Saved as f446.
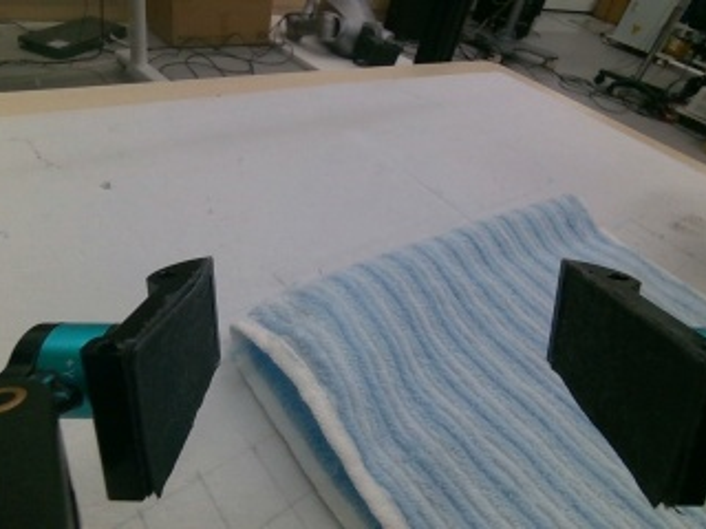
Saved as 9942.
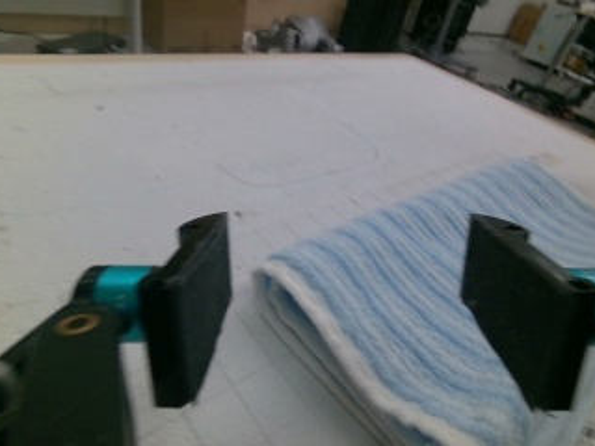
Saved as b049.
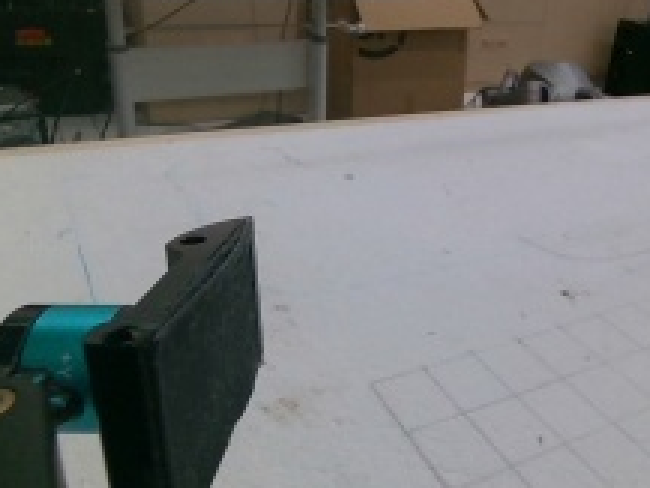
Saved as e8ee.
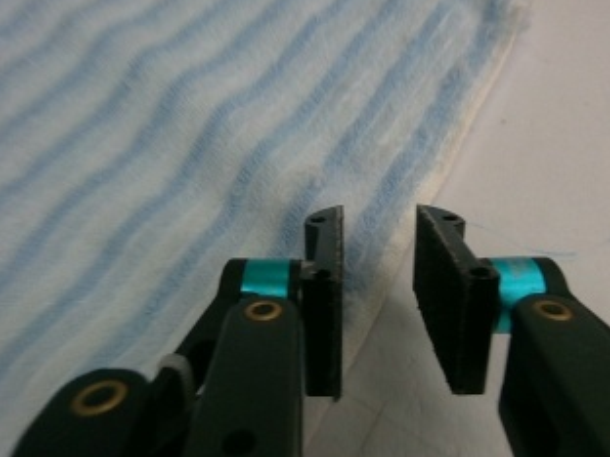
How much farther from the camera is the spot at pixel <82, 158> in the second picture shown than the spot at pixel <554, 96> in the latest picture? 10.3 centimetres
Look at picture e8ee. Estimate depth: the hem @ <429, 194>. about 12.6 centimetres
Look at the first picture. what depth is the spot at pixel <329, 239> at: about 26.4 centimetres
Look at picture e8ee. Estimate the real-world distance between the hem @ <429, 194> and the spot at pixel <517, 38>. about 8.1 centimetres
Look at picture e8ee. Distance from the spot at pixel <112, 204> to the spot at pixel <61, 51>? about 7.1 centimetres
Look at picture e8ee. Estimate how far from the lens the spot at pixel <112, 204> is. about 12.6 centimetres
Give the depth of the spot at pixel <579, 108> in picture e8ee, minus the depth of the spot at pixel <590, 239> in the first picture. -19.1 centimetres
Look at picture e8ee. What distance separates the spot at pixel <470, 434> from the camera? about 9.6 centimetres
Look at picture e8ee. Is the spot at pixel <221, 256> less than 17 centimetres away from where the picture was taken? yes
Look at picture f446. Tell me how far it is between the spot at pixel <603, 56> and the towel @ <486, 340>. about 439.7 centimetres
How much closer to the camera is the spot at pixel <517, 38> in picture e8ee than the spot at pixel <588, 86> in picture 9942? 303.0 centimetres
